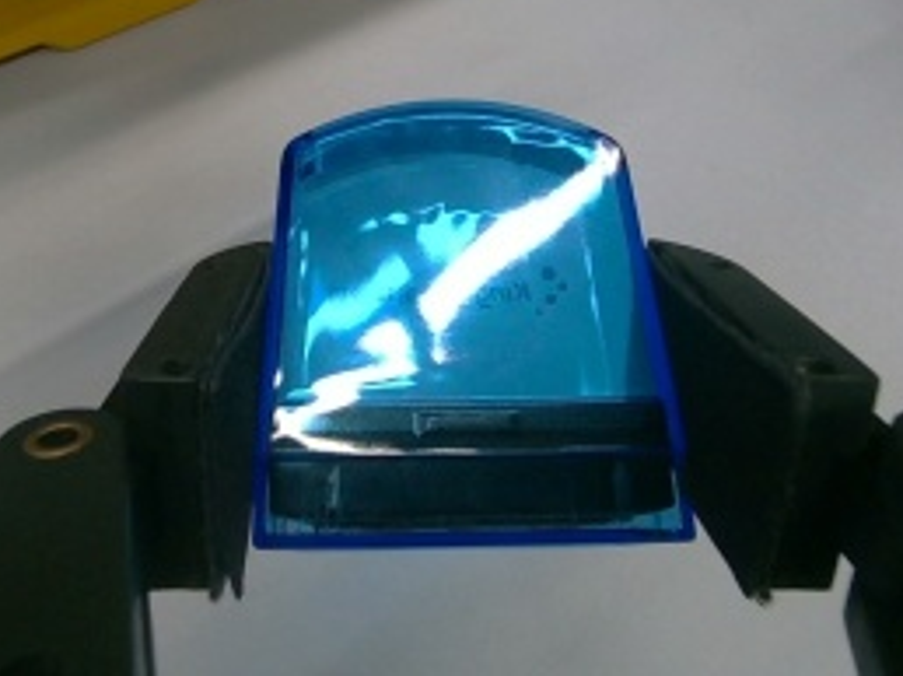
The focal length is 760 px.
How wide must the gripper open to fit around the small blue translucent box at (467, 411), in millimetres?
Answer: I'd say 46 mm.
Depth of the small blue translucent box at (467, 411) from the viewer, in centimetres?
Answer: 8.7 cm.
